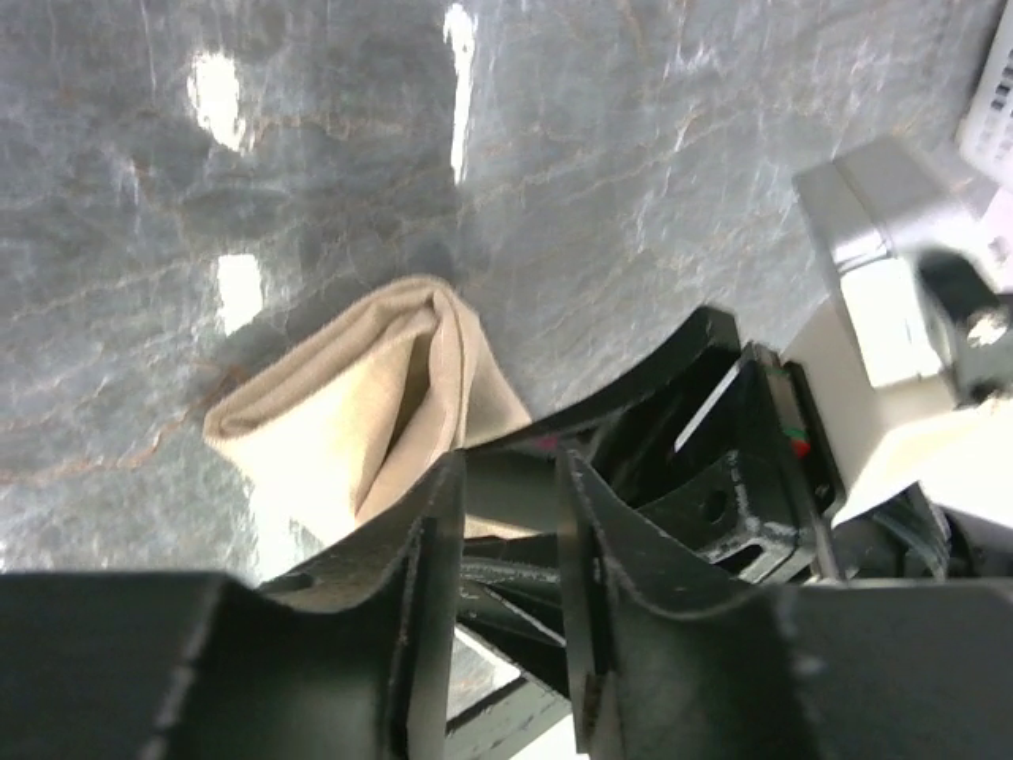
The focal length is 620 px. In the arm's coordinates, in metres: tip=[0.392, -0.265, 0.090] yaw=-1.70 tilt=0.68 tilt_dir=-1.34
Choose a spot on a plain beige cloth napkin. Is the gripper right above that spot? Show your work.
Plain beige cloth napkin: pixel (399, 383)
Where the gripper would land: (391, 349)
Offset right in the image ≈ 0.000 m
Offset up in the image ≈ -0.012 m
Image right, in the arm's axes = (cos(yaw), sin(yaw)) = (cos(-1.70), sin(-1.70)) = (-0.129, -0.992)
Image up, in the arm's axes = (-sin(yaw), cos(yaw)) = (0.992, -0.129)
Move = offset right × image right + offset up × image up = 0.000 × (-0.129, -0.992) + (-0.012) × (0.992, -0.129) = (-0.012, 0.002) m
Target = tip + move = (0.392, -0.265) + (-0.012, 0.002) = (0.380, -0.263) m
Distance to move = √((-0.012)² + 0.002²) = 0.012 m
Lined up (within 0.02 m)? 0.012 < 0.02, so yes
